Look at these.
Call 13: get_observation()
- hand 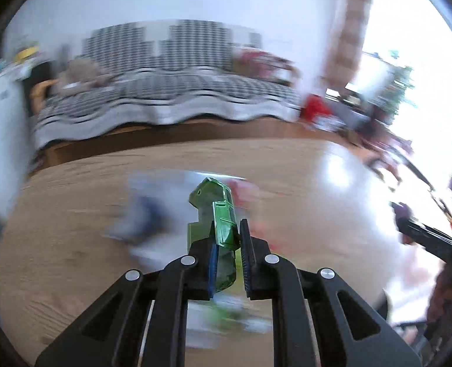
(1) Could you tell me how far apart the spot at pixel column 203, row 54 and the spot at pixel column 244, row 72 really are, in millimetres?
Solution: That's roughly 349 mm.
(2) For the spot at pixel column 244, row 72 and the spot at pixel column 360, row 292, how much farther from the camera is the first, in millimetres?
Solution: Roughly 974 mm.
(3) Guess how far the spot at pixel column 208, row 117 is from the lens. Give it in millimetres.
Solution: I'd estimate 927 mm.
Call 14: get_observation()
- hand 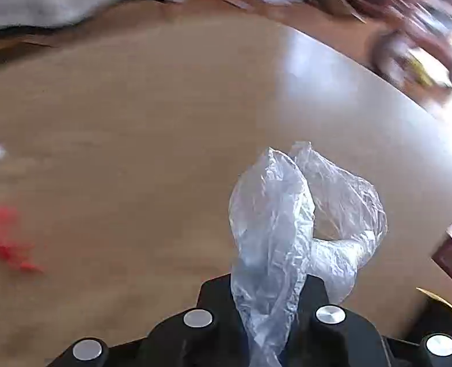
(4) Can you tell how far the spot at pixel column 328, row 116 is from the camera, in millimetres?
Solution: Close to 418 mm.
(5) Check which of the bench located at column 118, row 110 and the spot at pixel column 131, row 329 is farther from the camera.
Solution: Probably the bench located at column 118, row 110.
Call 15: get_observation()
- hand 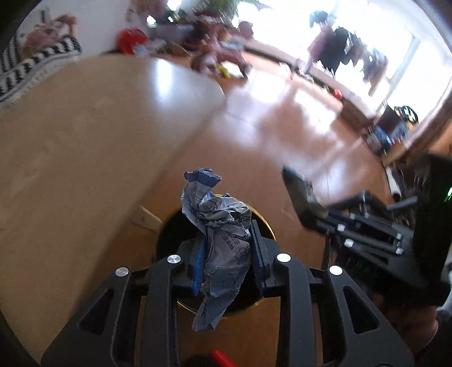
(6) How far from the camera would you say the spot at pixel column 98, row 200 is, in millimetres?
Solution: The depth is 113 mm.
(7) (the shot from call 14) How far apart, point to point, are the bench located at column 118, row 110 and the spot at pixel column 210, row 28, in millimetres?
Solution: About 266 mm, straight-line.
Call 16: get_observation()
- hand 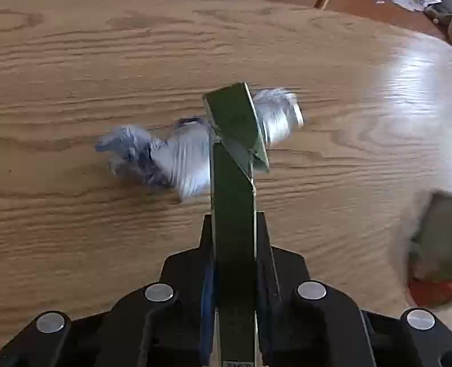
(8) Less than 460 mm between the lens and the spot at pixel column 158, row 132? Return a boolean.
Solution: true
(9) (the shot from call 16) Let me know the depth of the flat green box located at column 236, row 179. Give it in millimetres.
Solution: The flat green box located at column 236, row 179 sits about 92 mm away.
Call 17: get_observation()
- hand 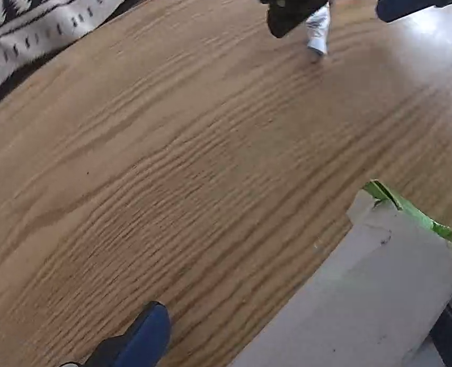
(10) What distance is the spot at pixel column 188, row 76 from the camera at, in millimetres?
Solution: The depth is 217 mm.
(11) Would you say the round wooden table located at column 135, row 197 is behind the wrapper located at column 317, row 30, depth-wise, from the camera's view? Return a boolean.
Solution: false
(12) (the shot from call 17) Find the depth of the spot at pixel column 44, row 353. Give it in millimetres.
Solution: 129 mm from the camera.
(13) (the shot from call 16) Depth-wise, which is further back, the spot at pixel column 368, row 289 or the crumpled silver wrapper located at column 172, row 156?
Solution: That would be the spot at pixel column 368, row 289.
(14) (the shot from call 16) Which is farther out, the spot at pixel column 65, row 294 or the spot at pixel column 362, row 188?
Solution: The spot at pixel column 362, row 188 is further.
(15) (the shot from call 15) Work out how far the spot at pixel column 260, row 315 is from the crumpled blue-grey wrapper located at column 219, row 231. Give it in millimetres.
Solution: Best guess: 556 mm.
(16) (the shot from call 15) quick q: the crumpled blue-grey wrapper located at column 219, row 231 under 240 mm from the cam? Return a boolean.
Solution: true
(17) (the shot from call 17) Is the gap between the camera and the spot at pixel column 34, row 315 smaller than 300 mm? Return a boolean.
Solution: true
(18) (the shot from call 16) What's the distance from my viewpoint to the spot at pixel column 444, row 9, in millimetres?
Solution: Estimated at 1855 mm.
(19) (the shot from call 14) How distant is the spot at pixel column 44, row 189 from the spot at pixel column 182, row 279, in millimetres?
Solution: Around 150 mm.
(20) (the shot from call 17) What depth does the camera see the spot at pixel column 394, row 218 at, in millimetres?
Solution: I'd say 98 mm.
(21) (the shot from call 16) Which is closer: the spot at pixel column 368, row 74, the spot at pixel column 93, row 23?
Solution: That's the spot at pixel column 93, row 23.
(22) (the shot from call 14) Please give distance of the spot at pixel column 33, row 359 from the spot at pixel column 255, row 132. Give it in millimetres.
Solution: It comes to 303 mm.
